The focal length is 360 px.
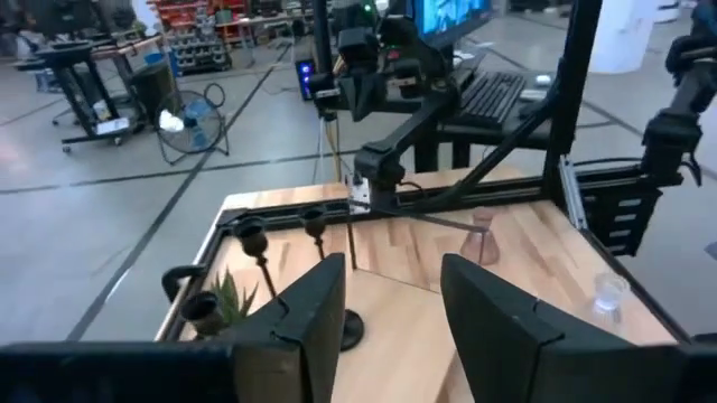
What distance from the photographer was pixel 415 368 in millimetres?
449

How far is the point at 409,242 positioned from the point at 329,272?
643 millimetres

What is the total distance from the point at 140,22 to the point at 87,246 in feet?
7.322

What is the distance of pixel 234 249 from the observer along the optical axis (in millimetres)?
779

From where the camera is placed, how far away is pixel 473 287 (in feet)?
0.271

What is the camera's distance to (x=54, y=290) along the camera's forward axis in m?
2.025

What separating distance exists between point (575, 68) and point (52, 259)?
114.50 inches

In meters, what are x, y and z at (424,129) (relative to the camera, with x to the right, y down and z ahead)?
(0.135, -0.164, 0.787)

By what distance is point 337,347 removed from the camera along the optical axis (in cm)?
9.4

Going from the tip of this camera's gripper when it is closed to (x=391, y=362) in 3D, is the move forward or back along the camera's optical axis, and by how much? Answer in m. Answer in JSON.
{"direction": "forward", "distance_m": 0.351}

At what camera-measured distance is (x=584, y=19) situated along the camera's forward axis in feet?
1.976

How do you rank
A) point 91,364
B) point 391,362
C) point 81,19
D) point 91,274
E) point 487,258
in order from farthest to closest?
point 81,19, point 91,274, point 487,258, point 391,362, point 91,364

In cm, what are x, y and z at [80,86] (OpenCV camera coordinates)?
(-255.0, -107.1, 324.5)

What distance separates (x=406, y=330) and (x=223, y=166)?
2866 millimetres

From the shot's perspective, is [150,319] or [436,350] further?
[150,319]

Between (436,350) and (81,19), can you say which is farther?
(81,19)

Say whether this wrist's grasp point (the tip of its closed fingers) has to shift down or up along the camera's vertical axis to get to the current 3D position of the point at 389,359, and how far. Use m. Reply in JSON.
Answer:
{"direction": "down", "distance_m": 0.180}

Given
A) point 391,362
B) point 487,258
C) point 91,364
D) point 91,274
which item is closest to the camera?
point 91,364

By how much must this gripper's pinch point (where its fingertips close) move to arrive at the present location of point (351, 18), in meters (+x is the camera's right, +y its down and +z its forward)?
(-0.027, -0.317, 0.466)

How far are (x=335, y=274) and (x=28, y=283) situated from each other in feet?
9.305

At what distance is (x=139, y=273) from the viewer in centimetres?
204.0

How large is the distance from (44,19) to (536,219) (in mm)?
3922

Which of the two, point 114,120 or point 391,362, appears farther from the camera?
point 114,120

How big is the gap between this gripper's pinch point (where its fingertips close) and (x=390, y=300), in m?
0.455

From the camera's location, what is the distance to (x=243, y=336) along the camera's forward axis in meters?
0.060

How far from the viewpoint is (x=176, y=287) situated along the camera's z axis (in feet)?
2.247

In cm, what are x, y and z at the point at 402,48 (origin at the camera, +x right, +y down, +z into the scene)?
(7.4, -28.2, 65.3)
